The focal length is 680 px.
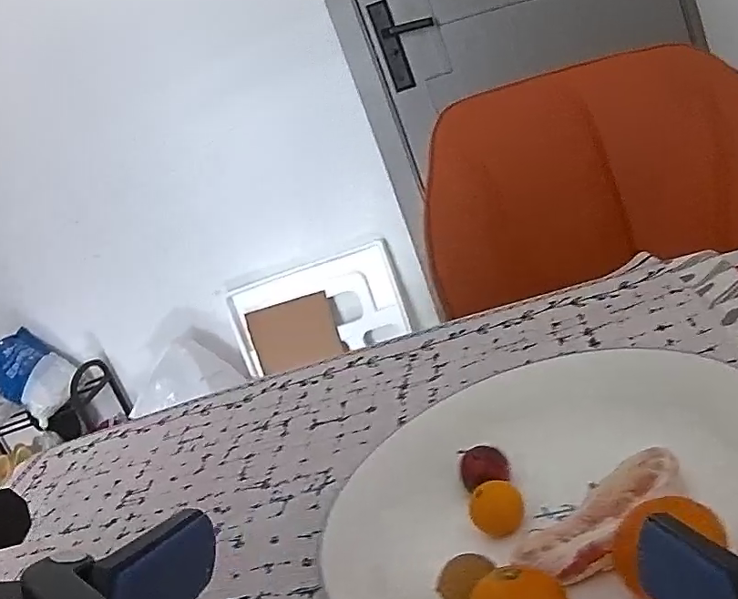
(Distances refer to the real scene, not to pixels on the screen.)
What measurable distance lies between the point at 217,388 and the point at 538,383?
4.870ft

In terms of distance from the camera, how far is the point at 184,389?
1735mm

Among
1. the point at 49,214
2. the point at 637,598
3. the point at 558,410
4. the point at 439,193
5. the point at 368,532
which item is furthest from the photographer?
the point at 49,214

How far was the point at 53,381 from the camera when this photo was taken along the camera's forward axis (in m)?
1.864

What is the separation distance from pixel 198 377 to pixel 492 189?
119.6 cm

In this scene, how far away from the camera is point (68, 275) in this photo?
1924 mm

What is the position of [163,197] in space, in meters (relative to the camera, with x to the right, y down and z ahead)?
(-0.568, -0.287, 1.811)

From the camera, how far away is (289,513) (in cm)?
36.6

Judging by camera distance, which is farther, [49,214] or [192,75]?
[49,214]

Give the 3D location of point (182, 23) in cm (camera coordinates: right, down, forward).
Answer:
(-49.5, -72.8, 164.0)

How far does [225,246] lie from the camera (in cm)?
184.0

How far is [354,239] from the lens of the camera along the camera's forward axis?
1787 mm

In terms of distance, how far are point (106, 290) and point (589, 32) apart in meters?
1.513

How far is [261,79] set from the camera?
5.494ft

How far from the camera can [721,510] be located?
0.236m

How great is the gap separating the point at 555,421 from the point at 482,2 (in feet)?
4.788

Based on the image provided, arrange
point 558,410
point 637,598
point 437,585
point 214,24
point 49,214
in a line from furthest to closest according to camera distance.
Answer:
point 49,214 > point 214,24 > point 558,410 > point 437,585 > point 637,598

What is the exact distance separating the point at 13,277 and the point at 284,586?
1974 mm

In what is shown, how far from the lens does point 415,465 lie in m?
0.328

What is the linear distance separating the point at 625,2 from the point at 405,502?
1.575 meters

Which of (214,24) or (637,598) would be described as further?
(214,24)

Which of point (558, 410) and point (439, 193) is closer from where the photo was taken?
point (558, 410)

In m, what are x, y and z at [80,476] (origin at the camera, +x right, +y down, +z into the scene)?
(-0.253, 0.149, 0.541)
